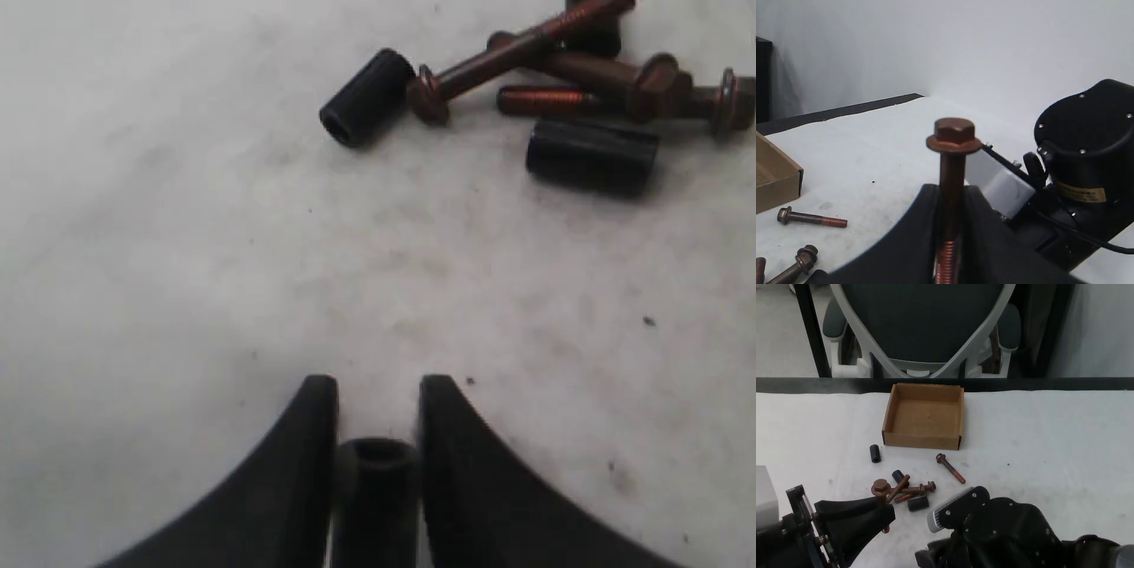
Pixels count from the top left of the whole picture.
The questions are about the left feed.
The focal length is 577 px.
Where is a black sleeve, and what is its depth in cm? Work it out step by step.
Position in the image: (376, 480)
Opposite edges: (335, 501), (418, 505)
Span in the image = √((418 − 335)² + (505 − 501)²) = 83 px
Actual span ≈ 1.5 cm
Distance from the camera = focal length × actual span / span in the image = 577 × 1.5 / 83 = 10.4 cm
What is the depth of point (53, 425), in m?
0.175
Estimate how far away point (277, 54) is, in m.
0.239
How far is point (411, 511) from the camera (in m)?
0.106
